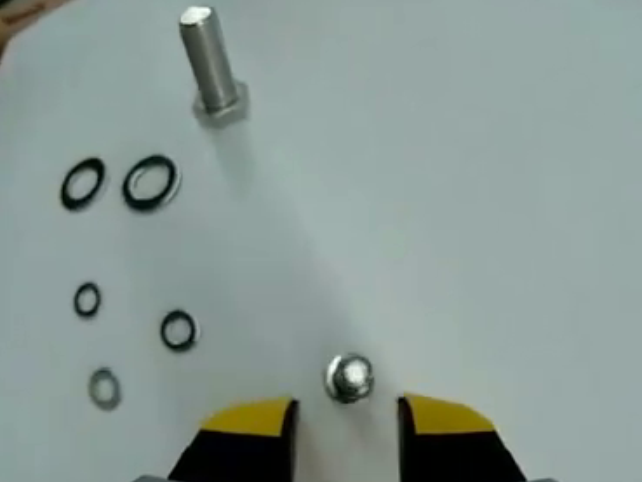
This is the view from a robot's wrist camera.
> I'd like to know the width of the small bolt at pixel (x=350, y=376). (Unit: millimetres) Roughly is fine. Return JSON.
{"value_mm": 19}
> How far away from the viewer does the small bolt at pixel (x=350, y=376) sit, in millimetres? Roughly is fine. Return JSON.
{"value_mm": 140}
